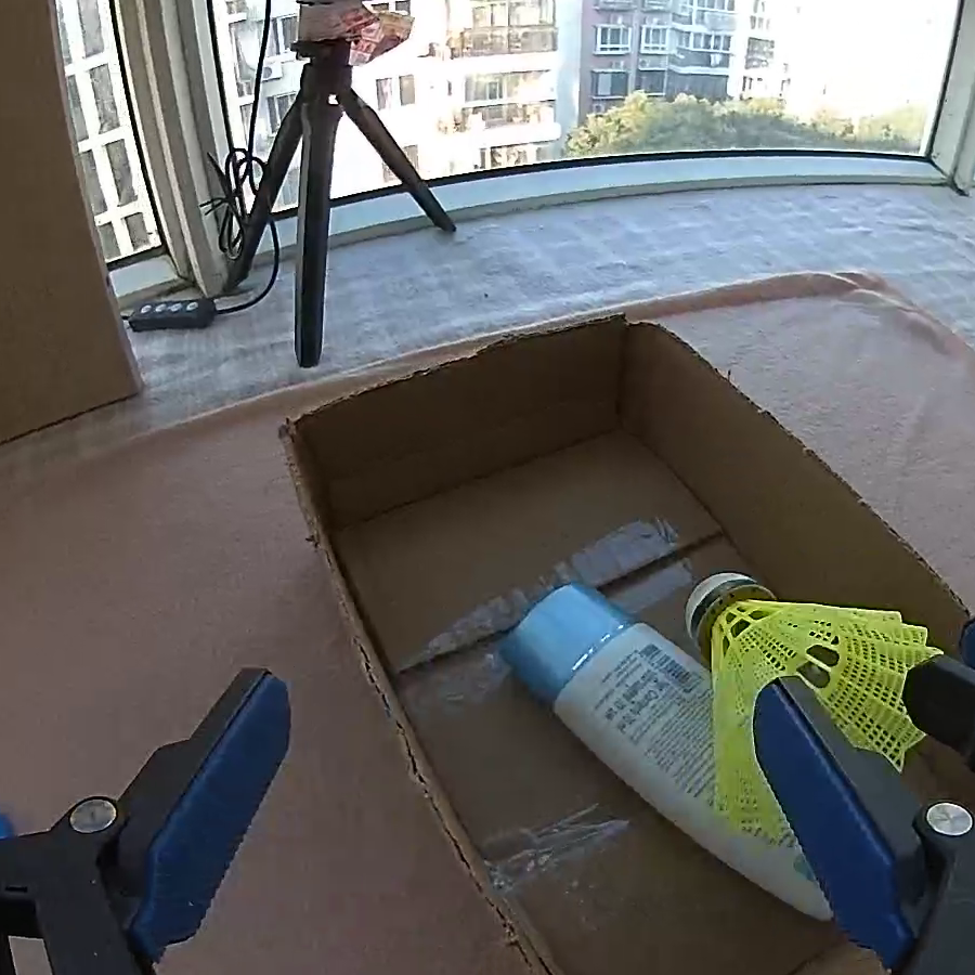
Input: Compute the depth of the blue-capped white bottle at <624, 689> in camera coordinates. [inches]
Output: 7.9 inches.
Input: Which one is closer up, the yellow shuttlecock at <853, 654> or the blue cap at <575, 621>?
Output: The yellow shuttlecock.
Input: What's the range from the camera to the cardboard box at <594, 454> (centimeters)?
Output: 31.6 centimeters.
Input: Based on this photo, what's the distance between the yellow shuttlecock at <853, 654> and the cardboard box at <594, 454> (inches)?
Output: 7.2 inches.
